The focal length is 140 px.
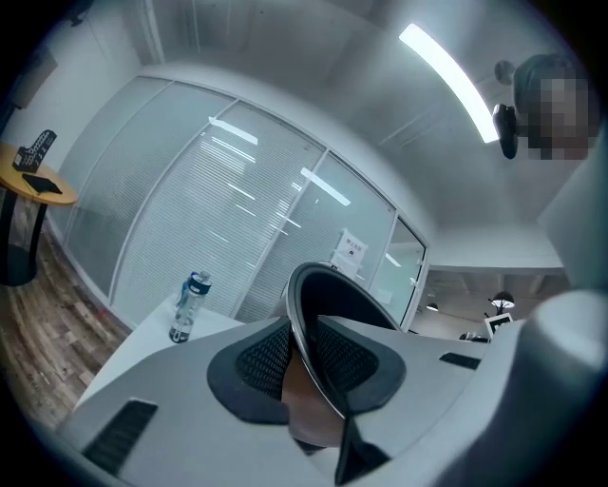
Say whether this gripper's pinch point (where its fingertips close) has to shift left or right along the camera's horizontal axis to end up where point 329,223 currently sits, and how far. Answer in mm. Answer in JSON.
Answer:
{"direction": "right", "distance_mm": 233}

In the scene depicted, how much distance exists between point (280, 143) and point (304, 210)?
0.697 meters

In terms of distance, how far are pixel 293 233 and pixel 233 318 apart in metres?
0.826

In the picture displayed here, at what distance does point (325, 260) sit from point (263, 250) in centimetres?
53.9

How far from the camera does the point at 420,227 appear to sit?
5.785 feet

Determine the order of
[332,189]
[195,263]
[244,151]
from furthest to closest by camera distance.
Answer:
[332,189] > [244,151] > [195,263]

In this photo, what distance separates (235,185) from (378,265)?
159.1 centimetres

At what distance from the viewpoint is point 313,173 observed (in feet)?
4.112

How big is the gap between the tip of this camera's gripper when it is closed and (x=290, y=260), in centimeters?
105.7

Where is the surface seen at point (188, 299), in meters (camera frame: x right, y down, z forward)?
(-0.352, 0.168, 0.360)

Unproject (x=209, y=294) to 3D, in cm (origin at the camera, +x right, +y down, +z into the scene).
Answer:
(-69.8, 37.3, 93.8)

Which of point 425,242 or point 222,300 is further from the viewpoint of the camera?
point 425,242

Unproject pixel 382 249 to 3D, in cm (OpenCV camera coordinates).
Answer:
(88.7, 5.5, 147.9)

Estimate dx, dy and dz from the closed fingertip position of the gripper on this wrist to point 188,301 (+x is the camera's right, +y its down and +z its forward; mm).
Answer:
(-361, 121, 250)

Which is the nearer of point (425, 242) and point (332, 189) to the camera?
point (332, 189)

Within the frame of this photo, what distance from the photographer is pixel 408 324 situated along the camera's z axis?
158.9 cm

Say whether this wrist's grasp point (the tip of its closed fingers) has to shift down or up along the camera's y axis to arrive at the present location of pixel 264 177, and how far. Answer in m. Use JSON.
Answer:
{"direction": "up", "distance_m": 0.616}

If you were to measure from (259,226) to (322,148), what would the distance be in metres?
1.028

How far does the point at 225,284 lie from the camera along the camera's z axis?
98.3 centimetres

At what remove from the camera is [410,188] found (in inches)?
68.25

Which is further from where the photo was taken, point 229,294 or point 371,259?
point 371,259

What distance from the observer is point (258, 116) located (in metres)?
1.117

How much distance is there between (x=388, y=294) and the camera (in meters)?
1.598

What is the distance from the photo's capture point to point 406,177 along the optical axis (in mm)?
1705

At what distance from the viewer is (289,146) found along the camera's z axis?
1199 mm

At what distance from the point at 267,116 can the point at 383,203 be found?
1583 mm

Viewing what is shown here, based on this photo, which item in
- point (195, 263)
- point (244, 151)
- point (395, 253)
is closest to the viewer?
point (195, 263)
